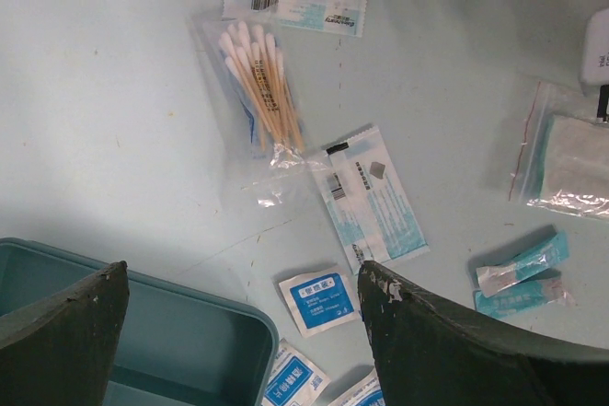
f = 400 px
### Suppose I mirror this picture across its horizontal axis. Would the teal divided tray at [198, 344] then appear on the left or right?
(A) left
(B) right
(A) left

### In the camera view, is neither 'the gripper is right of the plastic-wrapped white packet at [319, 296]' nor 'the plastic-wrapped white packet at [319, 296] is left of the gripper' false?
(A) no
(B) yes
(A) no

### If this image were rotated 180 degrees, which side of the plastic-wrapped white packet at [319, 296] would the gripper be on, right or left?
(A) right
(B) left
(A) right

